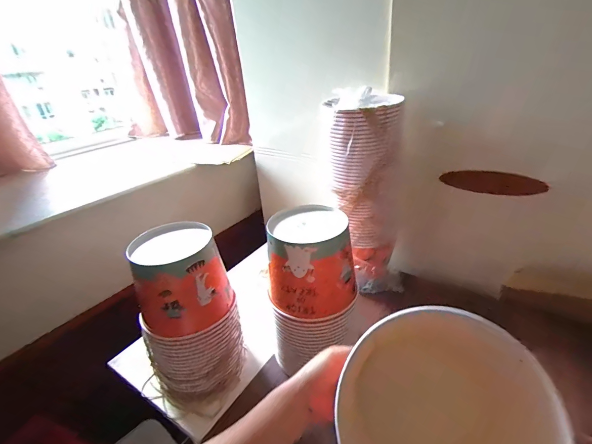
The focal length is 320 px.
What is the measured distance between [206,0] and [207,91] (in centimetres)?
31.9

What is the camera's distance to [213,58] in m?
1.231

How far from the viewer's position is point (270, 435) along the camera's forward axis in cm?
34.4

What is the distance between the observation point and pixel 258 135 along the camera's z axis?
114.1 cm

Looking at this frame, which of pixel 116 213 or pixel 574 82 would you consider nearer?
pixel 574 82

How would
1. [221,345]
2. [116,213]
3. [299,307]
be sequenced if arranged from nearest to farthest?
1. [299,307]
2. [221,345]
3. [116,213]

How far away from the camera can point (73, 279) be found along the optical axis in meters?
0.950

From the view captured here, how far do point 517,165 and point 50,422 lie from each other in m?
1.442

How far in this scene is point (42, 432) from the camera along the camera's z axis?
34.77 inches

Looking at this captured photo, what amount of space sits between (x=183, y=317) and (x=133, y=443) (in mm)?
749

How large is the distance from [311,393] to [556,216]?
2.408 feet

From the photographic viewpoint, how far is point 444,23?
2.452ft

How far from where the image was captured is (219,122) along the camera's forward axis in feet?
4.190

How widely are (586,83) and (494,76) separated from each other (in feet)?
0.587

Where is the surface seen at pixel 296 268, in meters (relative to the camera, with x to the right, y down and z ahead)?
(0.001, 0.069, 0.476)

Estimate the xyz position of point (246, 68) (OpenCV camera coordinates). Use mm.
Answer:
(-163, -506, 1048)

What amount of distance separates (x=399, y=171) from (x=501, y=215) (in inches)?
10.82

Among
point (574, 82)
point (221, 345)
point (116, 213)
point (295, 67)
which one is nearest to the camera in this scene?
point (221, 345)

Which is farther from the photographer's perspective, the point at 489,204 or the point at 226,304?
the point at 489,204

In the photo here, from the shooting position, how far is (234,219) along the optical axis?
1.280 m

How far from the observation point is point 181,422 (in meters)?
0.537

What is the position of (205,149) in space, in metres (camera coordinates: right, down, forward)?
(-0.363, -0.292, 1.277)
